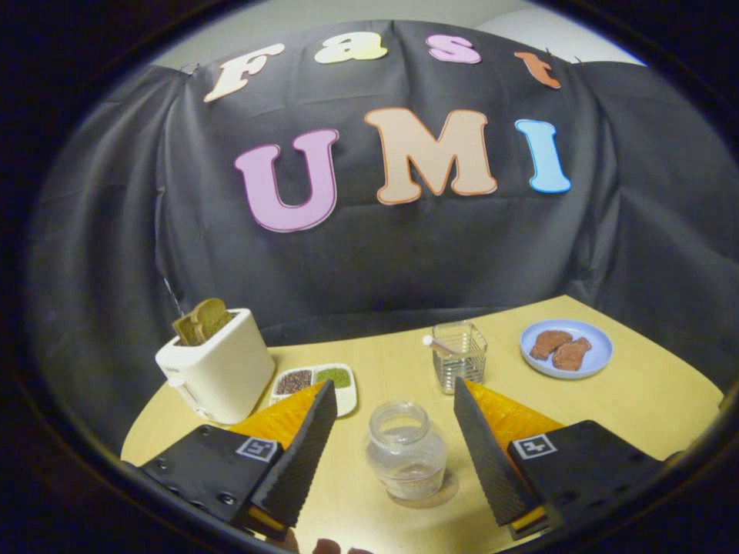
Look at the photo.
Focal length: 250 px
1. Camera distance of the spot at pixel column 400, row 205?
Approximately 59.9 cm.
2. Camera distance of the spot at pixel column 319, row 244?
Approximately 62.1 cm.
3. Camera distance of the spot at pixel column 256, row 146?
Approximately 54.3 cm.
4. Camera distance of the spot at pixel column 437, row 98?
Approximately 51.1 cm.
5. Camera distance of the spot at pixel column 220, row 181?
Approximately 56.1 cm.
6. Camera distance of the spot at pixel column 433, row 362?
Approximately 41.2 cm.
